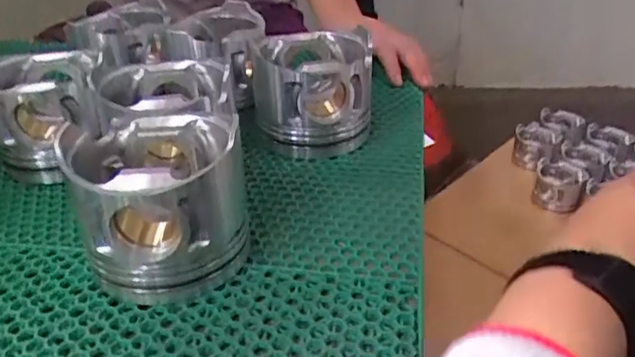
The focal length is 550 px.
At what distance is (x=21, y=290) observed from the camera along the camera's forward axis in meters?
0.373

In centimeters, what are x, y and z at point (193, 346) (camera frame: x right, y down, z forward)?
(-7.4, 10.0, 33.1)

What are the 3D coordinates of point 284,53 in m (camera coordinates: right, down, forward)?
(-0.030, -0.113, 0.501)

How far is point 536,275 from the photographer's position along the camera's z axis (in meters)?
0.258

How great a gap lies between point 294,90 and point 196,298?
0.656 feet

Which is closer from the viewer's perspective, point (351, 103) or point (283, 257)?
point (283, 257)

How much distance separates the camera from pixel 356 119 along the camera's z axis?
0.525 m

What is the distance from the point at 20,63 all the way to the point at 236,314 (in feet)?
1.059

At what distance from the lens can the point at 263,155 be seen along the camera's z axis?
0.519 meters

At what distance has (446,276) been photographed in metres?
1.217

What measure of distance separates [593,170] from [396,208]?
41.97 inches

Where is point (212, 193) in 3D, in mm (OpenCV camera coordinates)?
(-68, 9, 359)

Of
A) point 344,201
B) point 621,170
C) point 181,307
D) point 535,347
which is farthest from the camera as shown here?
point 621,170

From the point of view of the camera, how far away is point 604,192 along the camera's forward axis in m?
1.245

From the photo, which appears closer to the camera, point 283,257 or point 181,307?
point 181,307

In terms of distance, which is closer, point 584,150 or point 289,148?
point 289,148

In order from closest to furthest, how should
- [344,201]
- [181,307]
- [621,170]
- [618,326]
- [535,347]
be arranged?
[535,347] < [618,326] < [181,307] < [344,201] < [621,170]

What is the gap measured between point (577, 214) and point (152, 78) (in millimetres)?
1130

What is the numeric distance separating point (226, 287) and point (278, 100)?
0.605ft

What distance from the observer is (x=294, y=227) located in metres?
0.428

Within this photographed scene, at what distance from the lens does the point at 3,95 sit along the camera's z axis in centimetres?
44.3

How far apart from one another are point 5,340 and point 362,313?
21.8cm

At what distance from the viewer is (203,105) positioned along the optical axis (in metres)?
0.426
